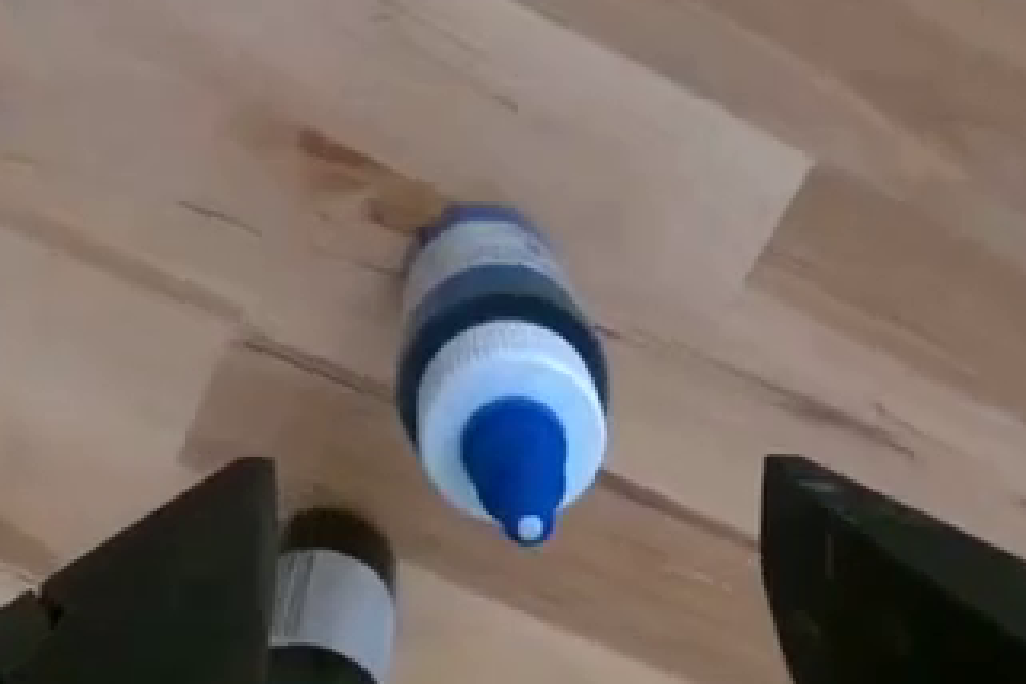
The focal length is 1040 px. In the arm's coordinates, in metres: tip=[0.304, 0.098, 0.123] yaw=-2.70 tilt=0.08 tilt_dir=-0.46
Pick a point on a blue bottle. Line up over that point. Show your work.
Blue bottle: at (503, 362)
Where the gripper would land: (522, 367)
Gap right in the image ≈ -0.002 m
Gap up in the image ≈ 0.000 m
Image right, in the arm's axes = (cos(yaw), sin(yaw)) = (cos(-2.70), sin(-2.70)) = (-0.904, -0.427)
Image up, in the arm's axes = (-sin(yaw), cos(yaw)) = (0.427, -0.904)
Move = gap right × image right + gap up × image up = -0.002 × (-0.904, -0.427) + 0.000 × (0.427, -0.904) = (0.002, 0.001) m
New position = tip + move = (0.304, 0.098) + (0.002, 0.001) = (0.306, 0.099) m
Distance to move = √(0.002² + 0.001²) = 0.002 m
Already lined up (within 0.02 m)? 0.002 < 0.02, so yes
